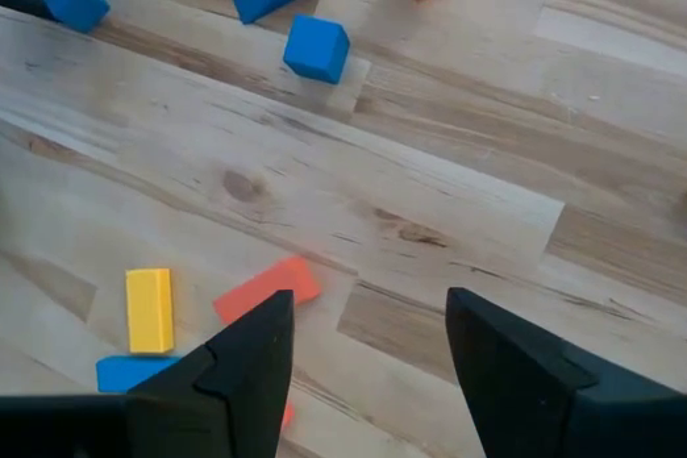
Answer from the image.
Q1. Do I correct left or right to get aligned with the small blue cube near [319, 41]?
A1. Left.

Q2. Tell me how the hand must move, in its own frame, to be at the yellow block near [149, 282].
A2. Shift 14.4 cm left, 8.6 cm down and 17.9 cm forward.

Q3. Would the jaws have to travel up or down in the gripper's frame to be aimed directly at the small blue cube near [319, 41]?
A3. You'd move up.

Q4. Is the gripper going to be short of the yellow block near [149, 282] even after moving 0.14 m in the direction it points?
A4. yes

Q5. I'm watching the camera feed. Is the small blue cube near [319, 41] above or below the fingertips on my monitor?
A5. The small blue cube near [319, 41] appears above the fingertips in the image.

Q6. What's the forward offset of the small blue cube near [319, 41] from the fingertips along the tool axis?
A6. Roughly 18.5 cm ahead of the tips.

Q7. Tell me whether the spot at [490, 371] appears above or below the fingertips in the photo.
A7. The spot at [490, 371] appears below the fingertips in the photo.

